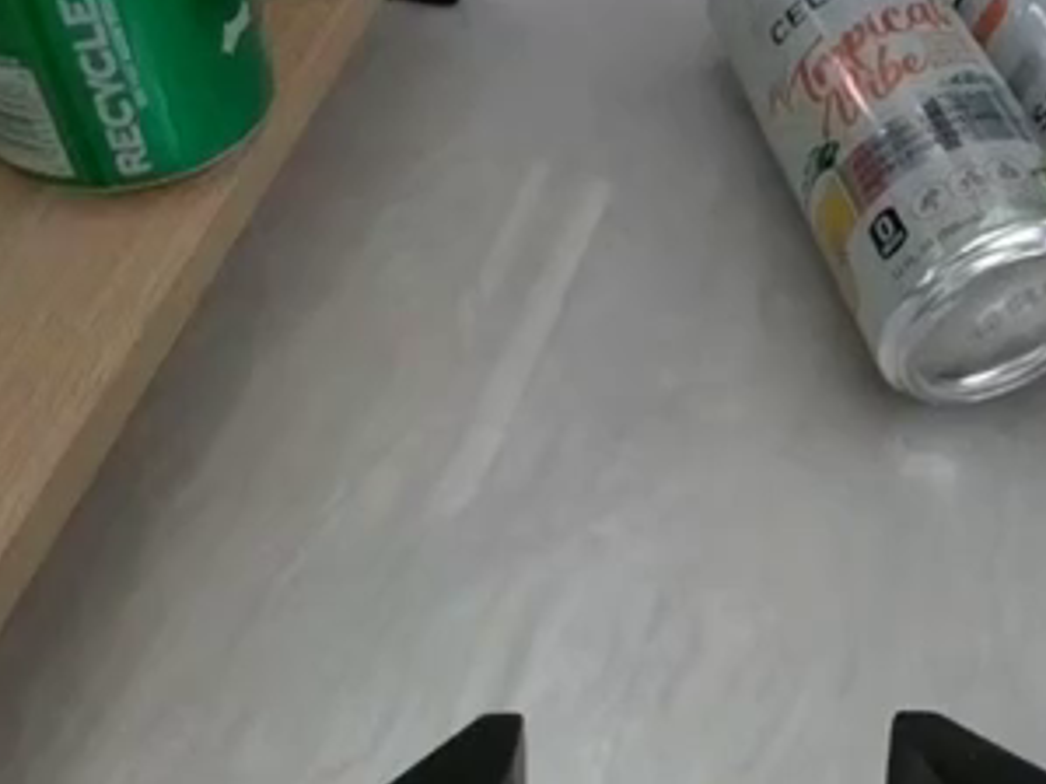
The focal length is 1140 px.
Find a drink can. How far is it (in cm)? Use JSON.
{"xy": [963, 246], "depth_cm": 24.3}
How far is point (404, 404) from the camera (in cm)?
28.1
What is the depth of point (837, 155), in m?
0.269
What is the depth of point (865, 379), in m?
0.296
